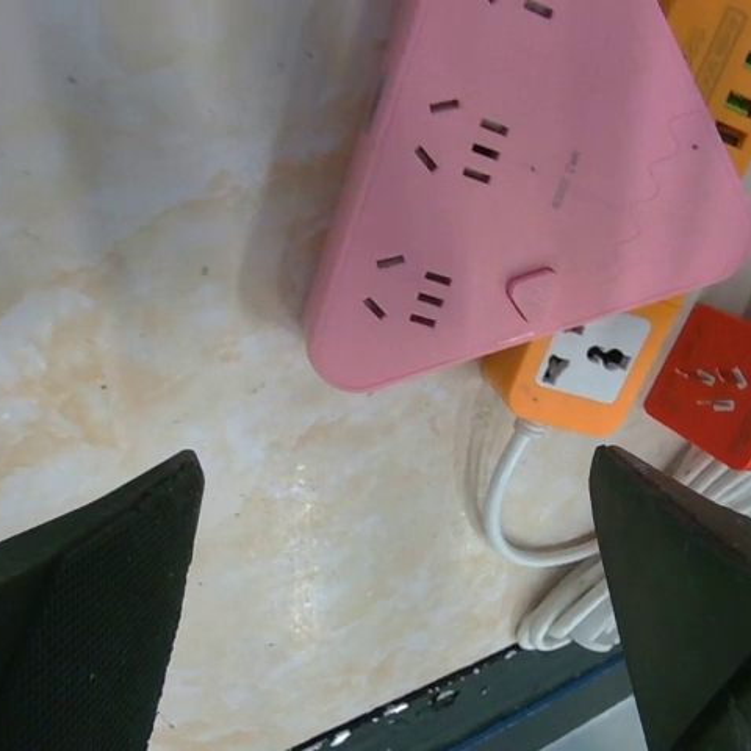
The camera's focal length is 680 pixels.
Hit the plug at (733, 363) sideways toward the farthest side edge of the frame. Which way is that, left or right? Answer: left
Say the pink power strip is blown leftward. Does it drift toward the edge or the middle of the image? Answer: the middle
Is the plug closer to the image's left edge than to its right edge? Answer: no
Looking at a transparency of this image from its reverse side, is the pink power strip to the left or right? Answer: left
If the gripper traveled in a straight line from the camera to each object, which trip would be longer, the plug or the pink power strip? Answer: the plug
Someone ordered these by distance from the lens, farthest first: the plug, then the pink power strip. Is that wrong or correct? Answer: correct
